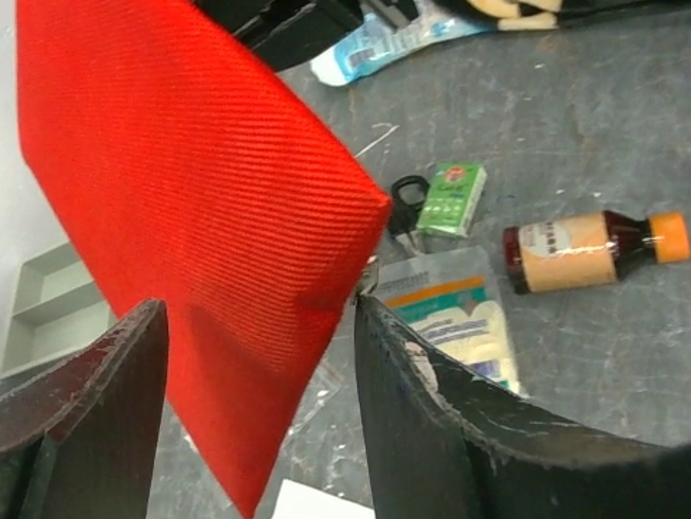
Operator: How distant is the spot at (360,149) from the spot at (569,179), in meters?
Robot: 0.181m
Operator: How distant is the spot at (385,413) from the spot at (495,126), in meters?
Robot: 0.433m
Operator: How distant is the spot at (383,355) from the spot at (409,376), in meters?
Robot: 0.014m
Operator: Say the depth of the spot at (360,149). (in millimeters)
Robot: 560mm
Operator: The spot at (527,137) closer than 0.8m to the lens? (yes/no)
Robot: yes
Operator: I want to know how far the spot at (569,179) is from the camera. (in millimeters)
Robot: 459mm
